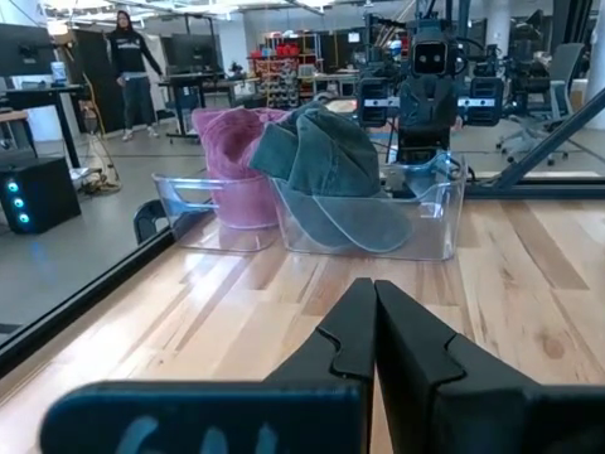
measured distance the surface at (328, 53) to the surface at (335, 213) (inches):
147.7
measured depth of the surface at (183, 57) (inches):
165.1
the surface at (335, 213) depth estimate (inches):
19.8
